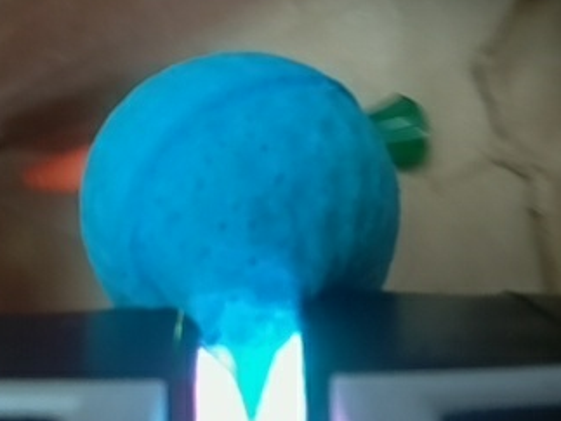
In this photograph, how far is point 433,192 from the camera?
0.195 meters

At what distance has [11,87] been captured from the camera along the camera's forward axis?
0.602 feet

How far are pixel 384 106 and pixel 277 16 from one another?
0.154ft

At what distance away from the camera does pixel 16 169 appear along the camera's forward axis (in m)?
0.197

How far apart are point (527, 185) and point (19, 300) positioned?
0.593ft

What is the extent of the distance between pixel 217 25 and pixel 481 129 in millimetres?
94

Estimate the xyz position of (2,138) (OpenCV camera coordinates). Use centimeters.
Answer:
(-9.8, -2.5, 19.4)

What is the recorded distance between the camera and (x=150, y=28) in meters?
0.184

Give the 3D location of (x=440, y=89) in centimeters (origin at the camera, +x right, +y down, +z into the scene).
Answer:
(5.3, -3.9, 18.9)

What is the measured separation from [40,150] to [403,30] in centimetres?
13.2

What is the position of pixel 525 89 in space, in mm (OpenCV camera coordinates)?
(79, -38, 185)

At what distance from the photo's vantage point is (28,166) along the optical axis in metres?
0.197

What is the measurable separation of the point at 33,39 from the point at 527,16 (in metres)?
0.156

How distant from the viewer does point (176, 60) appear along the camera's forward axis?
0.191 metres

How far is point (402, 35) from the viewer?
0.188 meters

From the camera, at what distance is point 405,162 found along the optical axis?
193 mm

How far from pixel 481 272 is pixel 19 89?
0.167 meters

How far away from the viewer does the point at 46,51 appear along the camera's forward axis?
0.178 m
